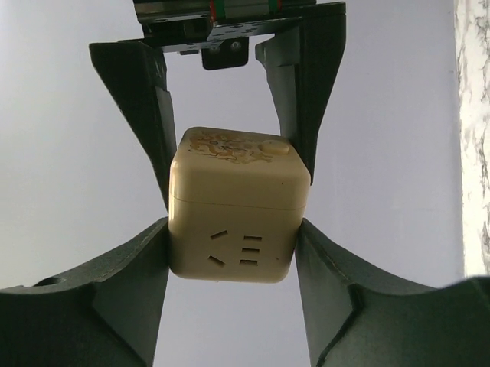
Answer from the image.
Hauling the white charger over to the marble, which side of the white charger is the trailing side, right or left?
left
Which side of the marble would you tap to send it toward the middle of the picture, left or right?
right
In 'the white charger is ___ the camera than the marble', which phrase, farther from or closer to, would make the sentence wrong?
farther from
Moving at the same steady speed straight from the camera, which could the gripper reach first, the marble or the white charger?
the white charger
